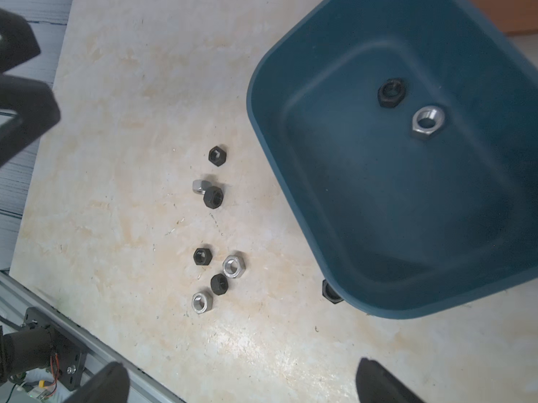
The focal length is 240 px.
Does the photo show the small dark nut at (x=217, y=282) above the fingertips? yes
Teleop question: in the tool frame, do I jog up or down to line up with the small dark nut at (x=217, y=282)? down
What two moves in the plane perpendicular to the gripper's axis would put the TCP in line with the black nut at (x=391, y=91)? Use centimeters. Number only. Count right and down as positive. 13.7, -9.2
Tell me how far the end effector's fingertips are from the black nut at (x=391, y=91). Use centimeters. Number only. 25.5
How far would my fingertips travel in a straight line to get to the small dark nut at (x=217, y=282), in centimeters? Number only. 18.8
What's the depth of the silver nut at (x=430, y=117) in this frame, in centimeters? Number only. 21.5
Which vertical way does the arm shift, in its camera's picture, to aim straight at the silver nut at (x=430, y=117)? up
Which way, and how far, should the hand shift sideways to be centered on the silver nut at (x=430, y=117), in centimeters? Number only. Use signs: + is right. 16.4
